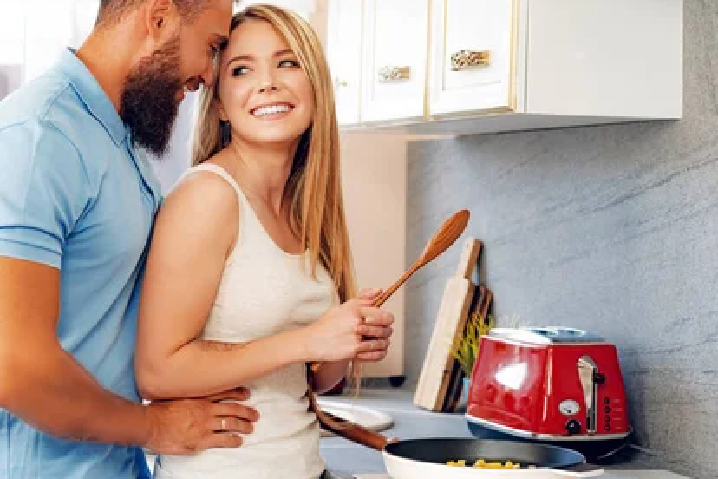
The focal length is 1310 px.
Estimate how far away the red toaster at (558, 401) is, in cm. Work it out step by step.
Edge pixels: (466, 402), (629, 402)
Real size ≈ 26.9 cm
Size in the image = 629 - 466 = 163 px
Distance = focal length × real size / size in the image = 1310 × 26.9 / 163 = 216.2 cm
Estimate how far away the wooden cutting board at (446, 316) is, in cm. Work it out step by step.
Edge pixels: (466, 239), (438, 411)
Real size ≈ 37.9 cm
Size in the image = √((466 - 438)² + (411 - 239)²) = 174 px
Distance = focal length × real size / size in the image = 1310 × 37.9 / 174 = 285.3 cm
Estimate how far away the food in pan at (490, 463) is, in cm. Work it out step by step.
Edge pixels: (446, 462), (533, 465)
Real size ≈ 13.1 cm
Size in the image = √((533 - 446)² + (465 - 462)²) = 87 px
Distance = focal length × real size / size in the image = 1310 × 13.1 / 87 = 197.3 cm
